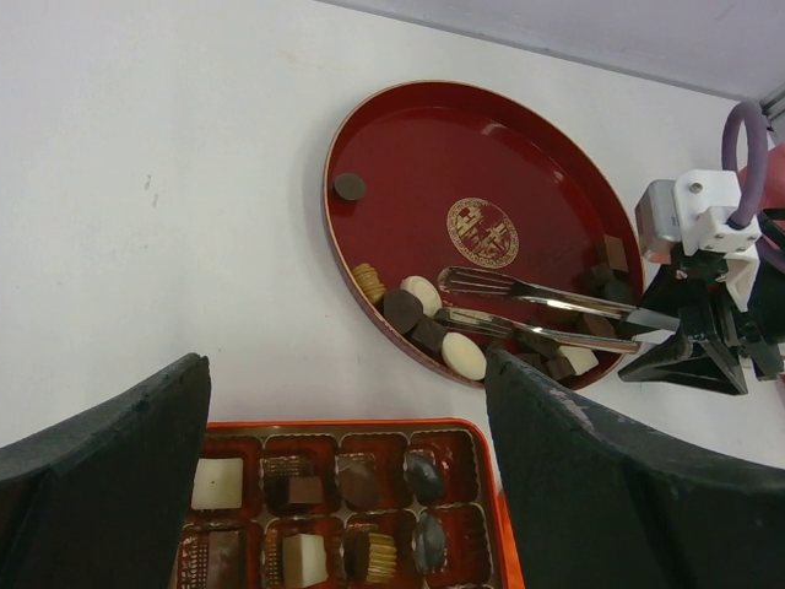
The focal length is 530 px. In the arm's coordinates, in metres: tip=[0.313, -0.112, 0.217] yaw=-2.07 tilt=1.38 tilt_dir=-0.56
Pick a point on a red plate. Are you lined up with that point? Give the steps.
Red plate: pixel (461, 162)
Spot straight below the gripper: (253, 467)
Gap right in the picture ≈ 0.172 m
Gap up in the picture ≈ 0.283 m
Picture right, in the arm's axes = (cos(yaw), sin(yaw)) = (cos(-2.07), sin(-2.07)) = (-0.479, -0.878)
Picture up, in the arm's axes = (-sin(yaw), cos(yaw)) = (0.878, -0.479)
Move = gap right · picture right + gap up · picture up = 0.172 · (-0.479, -0.878) + 0.283 · (0.878, -0.479) = (0.166, -0.287) m
Target = tip + move = (0.313, -0.112) + (0.166, -0.287) = (0.479, -0.399) m
Distance to move = √(0.166² + (-0.287)²) = 0.332 m
Lined up (within 0.02 m)? 0.332 ≥ 0.02, so no
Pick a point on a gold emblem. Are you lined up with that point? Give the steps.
Gold emblem: pixel (483, 233)
Spot straight below the gripper: (253, 467)
Gap right in the picture ≈ 0.185 m
Gap up in the picture ≈ 0.208 m
Picture right, in the arm's axes = (cos(yaw), sin(yaw)) = (cos(-2.07), sin(-2.07)) = (-0.479, -0.878)
Picture up, in the arm's axes = (-sin(yaw), cos(yaw)) = (0.878, -0.479)
Move = gap right · picture right + gap up · picture up = 0.185 · (-0.479, -0.878) + 0.208 · (0.878, -0.479) = (0.094, -0.262) m
Target = tip + move = (0.313, -0.112) + (0.094, -0.262) = (0.407, -0.374) m
Distance to move = √(0.094² + (-0.262)²) = 0.278 m
Lined up (within 0.02 m)? 0.278 ≥ 0.02, so no
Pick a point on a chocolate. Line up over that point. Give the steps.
Chocolate: pixel (404, 309)
Spot straight below the gripper: (253, 467)
Gap right in the picture ≈ 0.098 m
Gap up in the picture ≈ 0.114 m
Picture right, in the arm's axes = (cos(yaw), sin(yaw)) = (cos(-2.07), sin(-2.07)) = (-0.479, -0.878)
Picture up, in the arm's axes = (-sin(yaw), cos(yaw)) = (0.878, -0.479)
Move = gap right · picture right + gap up · picture up = 0.098 · (-0.479, -0.878) + 0.114 · (0.878, -0.479) = (0.053, -0.141) m
Target = tip + move = (0.313, -0.112) + (0.053, -0.141) = (0.366, -0.253) m
Distance to move = √(0.053² + (-0.141)²) = 0.151 m
Lined up before the move (within 0.02 m)? 0.151 ≥ 0.02, so no
